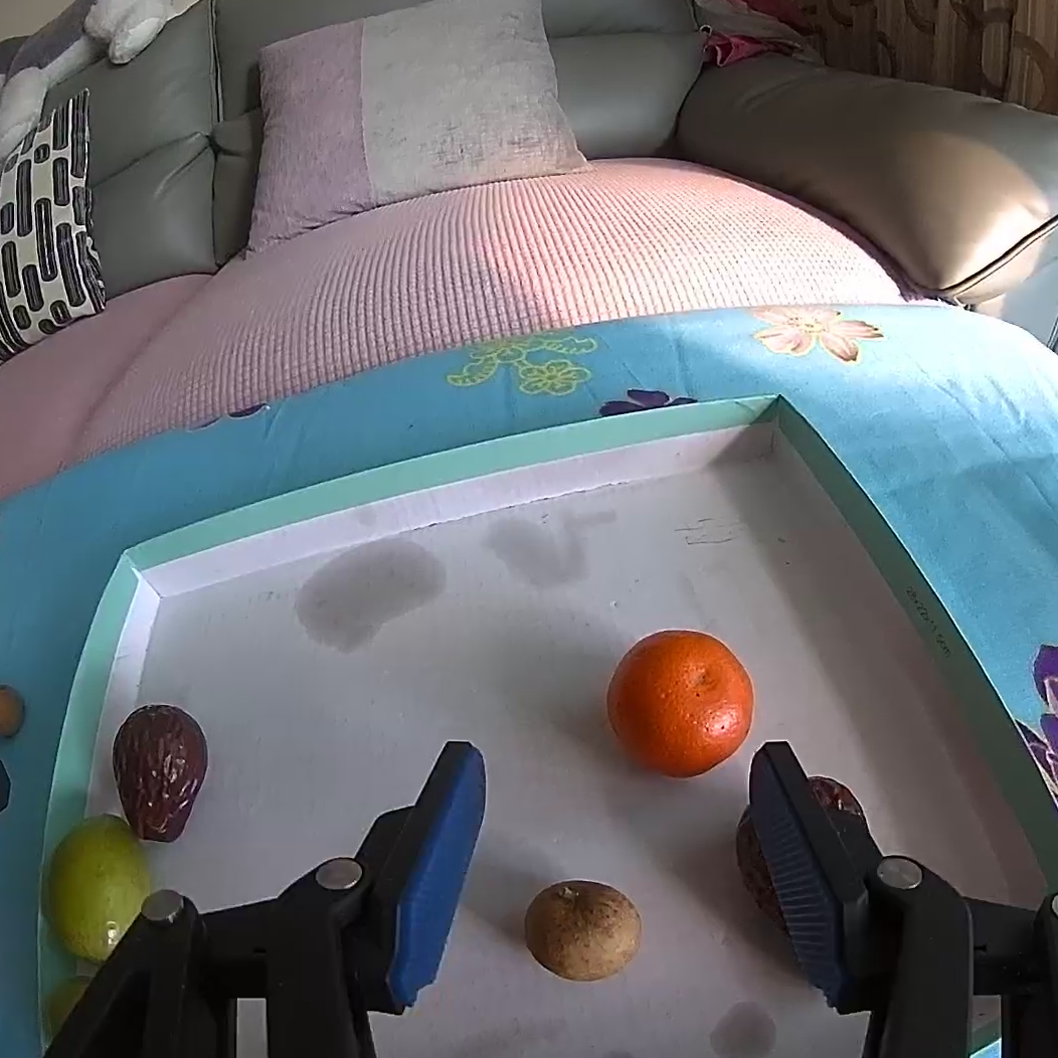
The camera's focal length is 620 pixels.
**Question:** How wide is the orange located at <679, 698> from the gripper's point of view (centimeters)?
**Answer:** 3.8

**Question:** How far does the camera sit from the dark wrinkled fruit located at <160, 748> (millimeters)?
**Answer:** 149

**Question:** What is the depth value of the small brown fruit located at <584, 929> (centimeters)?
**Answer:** 12.4

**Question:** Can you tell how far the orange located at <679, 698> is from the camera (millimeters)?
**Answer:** 152

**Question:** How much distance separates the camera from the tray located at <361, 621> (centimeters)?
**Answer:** 21.1

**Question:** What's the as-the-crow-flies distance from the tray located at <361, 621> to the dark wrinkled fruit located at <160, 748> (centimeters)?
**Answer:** 8.7

